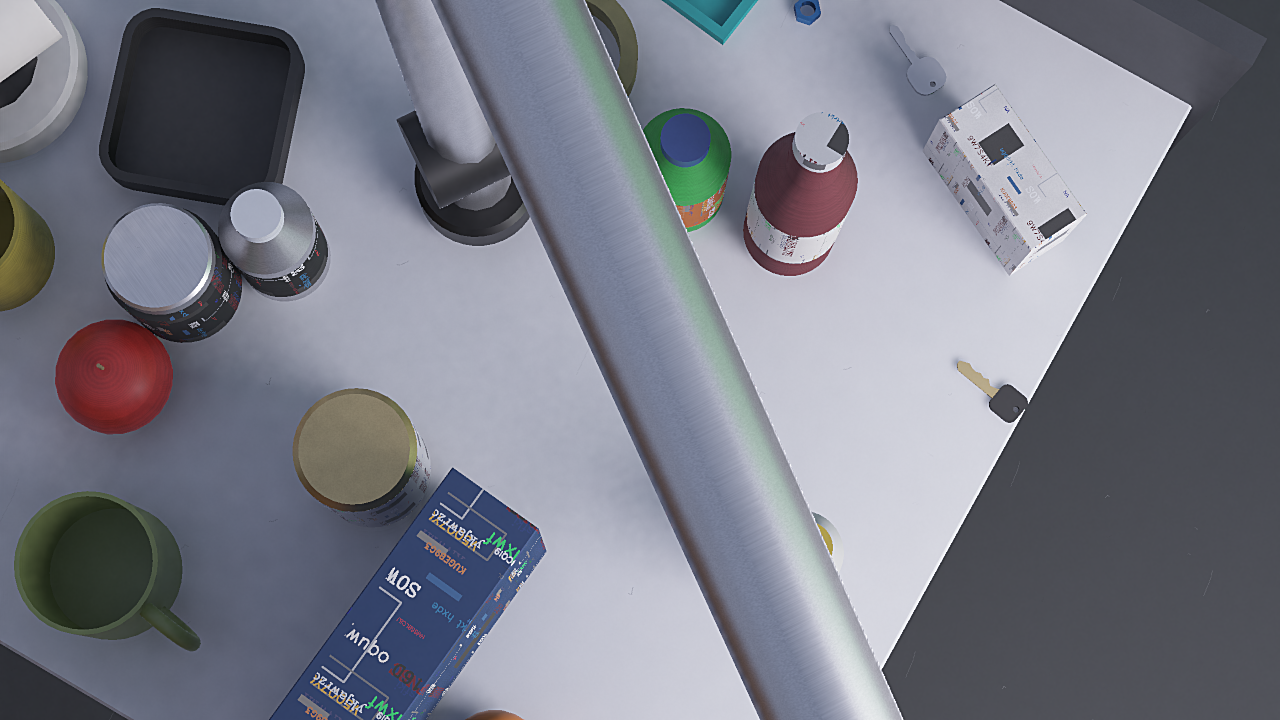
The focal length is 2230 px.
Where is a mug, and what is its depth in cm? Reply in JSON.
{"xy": [101, 569], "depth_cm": 141.0}
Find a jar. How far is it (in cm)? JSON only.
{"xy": [171, 272], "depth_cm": 134.3}
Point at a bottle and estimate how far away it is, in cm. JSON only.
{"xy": [274, 241], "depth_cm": 134.0}
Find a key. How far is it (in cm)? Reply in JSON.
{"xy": [998, 396], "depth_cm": 143.6}
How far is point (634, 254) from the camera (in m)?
0.728
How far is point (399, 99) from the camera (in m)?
1.467
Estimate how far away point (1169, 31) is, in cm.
138.5
